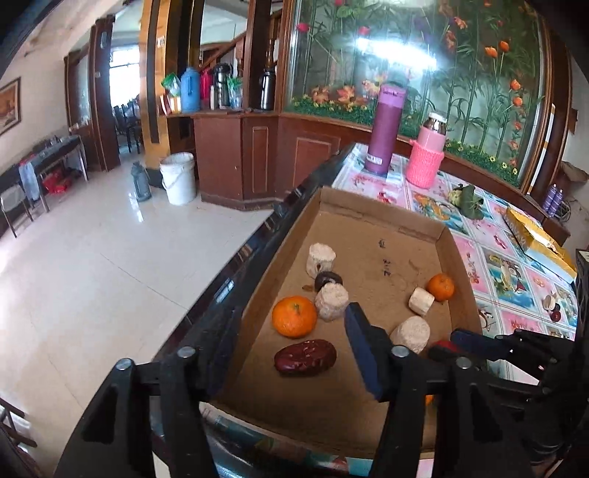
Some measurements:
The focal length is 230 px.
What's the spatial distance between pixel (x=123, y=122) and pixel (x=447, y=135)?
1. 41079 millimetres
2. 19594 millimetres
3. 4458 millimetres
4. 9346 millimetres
3.

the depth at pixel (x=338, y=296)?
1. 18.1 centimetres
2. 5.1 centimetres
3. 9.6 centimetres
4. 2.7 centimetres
1.

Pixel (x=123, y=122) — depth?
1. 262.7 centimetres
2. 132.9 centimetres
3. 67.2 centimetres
1.

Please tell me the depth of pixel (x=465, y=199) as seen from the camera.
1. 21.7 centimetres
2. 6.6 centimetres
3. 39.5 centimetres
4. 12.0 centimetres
3.

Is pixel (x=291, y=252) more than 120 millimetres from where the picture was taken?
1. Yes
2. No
1.

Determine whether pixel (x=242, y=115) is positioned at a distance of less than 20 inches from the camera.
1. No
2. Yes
1.

